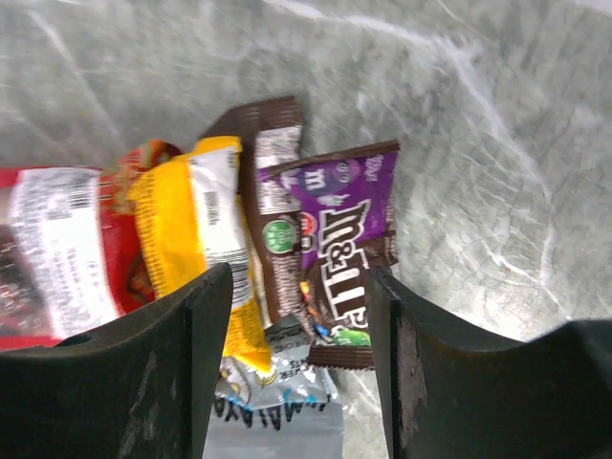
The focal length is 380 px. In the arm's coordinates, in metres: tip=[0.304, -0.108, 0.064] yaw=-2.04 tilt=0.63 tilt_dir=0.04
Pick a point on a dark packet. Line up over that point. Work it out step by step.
Dark packet: at (342, 188)
Spot straight below the gripper: (324, 246)
Gap right in the image ≈ 0.008 m
Gap up in the image ≈ 0.028 m
Image right, in the arm's axes = (cos(yaw), sin(yaw)) = (cos(-2.04), sin(-2.04)) = (-0.452, -0.892)
Image up, in the arm's axes = (-sin(yaw), cos(yaw)) = (0.892, -0.452)
Move = gap right × image right + gap up × image up = 0.008 × (-0.452, -0.892) + 0.028 × (0.892, -0.452) = (0.021, -0.020) m
Target = tip + move = (0.304, -0.108) + (0.021, -0.020) = (0.325, -0.128) m
Distance to move = √(0.021² + (-0.020)²) = 0.029 m
Lined up before the move (within 0.02 m)? 0.029 ≥ 0.02, so no
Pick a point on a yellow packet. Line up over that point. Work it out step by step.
Yellow packet: at (189, 215)
Spot straight below the gripper: (324, 246)
Gap right in the image ≈ -0.063 m
Gap up in the image ≈ 0.011 m
Image right, in the arm's axes = (cos(yaw), sin(yaw)) = (cos(-2.04), sin(-2.04)) = (-0.452, -0.892)
Image up, in the arm's axes = (-sin(yaw), cos(yaw)) = (0.892, -0.452)
Move = gap right × image right + gap up × image up = -0.063 × (-0.452, -0.892) + 0.011 × (0.892, -0.452) = (0.038, 0.051) m
Target = tip + move = (0.304, -0.108) + (0.038, 0.051) = (0.342, -0.057) m
Distance to move = √(0.038² + 0.051²) = 0.064 m
Lined up before the move (within 0.02 m)? 0.064 ≥ 0.02, so no
